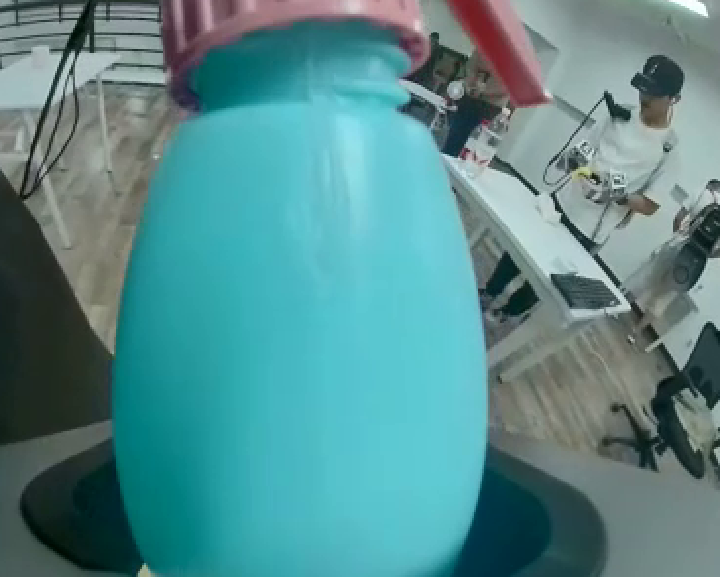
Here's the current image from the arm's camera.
**Question:** camera to the point at (307, 109) distance pls
Measure in centimetres. Use a full sentence.
**Answer:** In this image, the depth of the point at (307, 109) is roughly 9cm.

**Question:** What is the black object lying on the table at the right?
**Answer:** It is a computer keyboard.

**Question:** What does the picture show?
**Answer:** A teal bottle with a pink top is close to the camera, in a room with white tables, a wood-look floor and several people in the background.

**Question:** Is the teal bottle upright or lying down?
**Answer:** The teal bottle is upright.

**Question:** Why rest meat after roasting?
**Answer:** Resting lets the meat hold on to more of its juices when it is cut.

**Question:** Estimate the distance between the camera and the point at (536, 266). Measure in centimetres. Use a full sentence.
**Answer:** Relative to the camera, the point at (536, 266) sits at a depth of 100cm.

